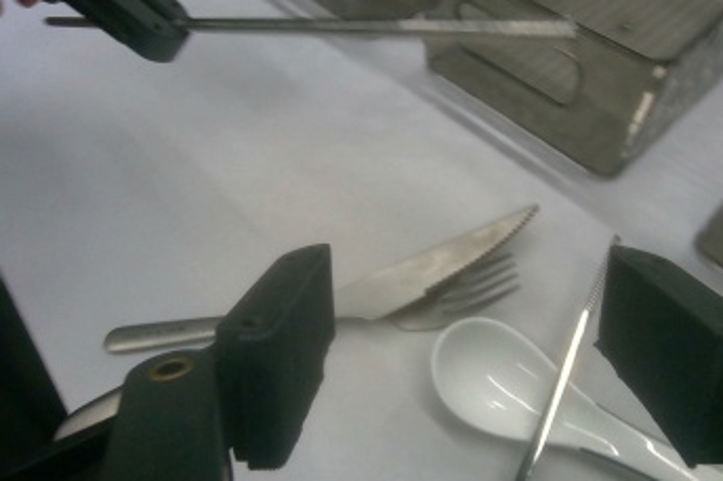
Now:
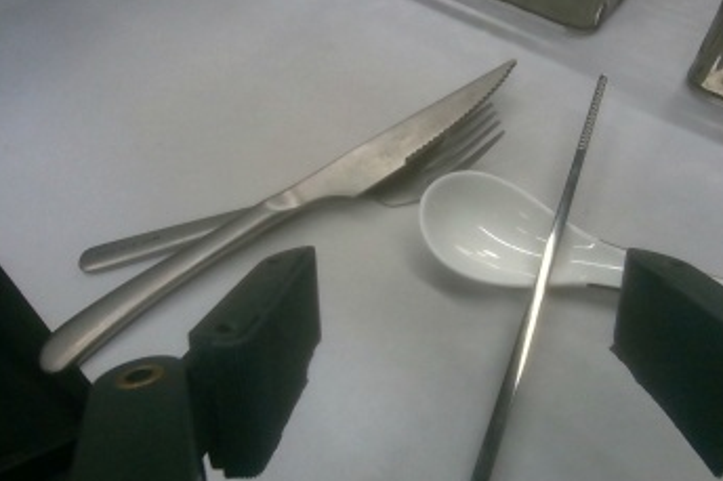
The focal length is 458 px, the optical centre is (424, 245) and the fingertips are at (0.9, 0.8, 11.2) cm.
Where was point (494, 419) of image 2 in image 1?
out of view
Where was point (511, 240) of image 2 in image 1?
[516, 393]
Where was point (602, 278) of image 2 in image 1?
[592, 446]
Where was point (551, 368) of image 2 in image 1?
out of view
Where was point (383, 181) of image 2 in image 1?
[401, 309]
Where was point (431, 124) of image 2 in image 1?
[453, 259]
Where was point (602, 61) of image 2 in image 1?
[618, 210]
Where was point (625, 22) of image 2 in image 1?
[644, 172]
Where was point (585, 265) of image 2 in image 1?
[579, 432]
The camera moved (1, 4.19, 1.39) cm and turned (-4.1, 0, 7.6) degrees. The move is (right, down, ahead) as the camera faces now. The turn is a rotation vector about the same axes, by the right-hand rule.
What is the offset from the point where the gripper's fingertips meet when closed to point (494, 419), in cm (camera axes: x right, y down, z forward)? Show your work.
Match in image 1: out of view, so can't triangulate
Depth ≈ 15.3 cm
Right of the camera = (x - centre x) · depth / focal length = (494 - 424) · 15.3 / 458 = 2.3 cm
Down from the camera = (y - centre y) · depth / focal length = (419 - 245) · 15.3 / 458 = 5.8 cm
Offset = (right, down, depth) - fingertips = (2.3, 5.8, 15.3) - (0.9, 0.8, 11.2) = (1.4, 5.0, 4.1) cm
Between the fingers? no
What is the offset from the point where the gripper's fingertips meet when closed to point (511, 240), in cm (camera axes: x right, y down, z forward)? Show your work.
Match in image 1: (516, 393)
Lens distortion: small
Corrected for the turn = (516, 393) rotated by (4.1, 0, -7.6) degrees = (531, 345)
Parallax in y = 345 - 240 = 105 px
Pixels from centre = 345 - 245 = 100 px
Depth = (focal length · move down - pixels from centre · move ahead) / parallax = (458 · 4.19 - 100 · 1.39) / 105 = (1919.02 - 139) / 105 = 1780.02 / 105 = 17.0 cm
Right of the camera = (x - centre x) · depth / focal length = (511 - 424) · 17.0 / 458 = 3.2 cm
Down from the camera = (y - centre y) · depth / focal length = (240 - 245) · 17.0 / 458 = -0.2 cm
Offset = (right, down, depth) - fingertips = (3.2, -0.2, 17.0) - (0.9, 0.8, 11.2) = (2.3, -1.0, 5.8) cm
Between the fingers? no
